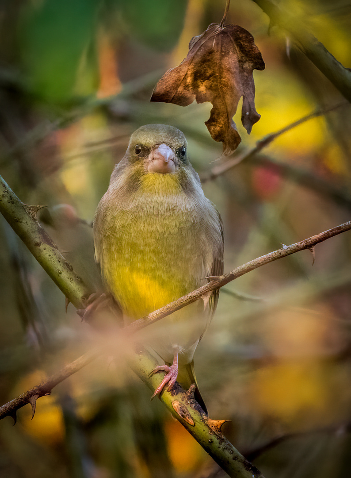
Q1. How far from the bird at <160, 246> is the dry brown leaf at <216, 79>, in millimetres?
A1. 77 millimetres

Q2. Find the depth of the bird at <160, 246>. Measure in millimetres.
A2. 259 millimetres

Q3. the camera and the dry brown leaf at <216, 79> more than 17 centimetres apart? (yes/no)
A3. yes

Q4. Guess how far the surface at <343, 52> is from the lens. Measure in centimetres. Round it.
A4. 26 centimetres

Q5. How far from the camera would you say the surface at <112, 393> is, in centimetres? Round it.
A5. 26 centimetres

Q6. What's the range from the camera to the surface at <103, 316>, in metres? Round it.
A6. 0.26 metres

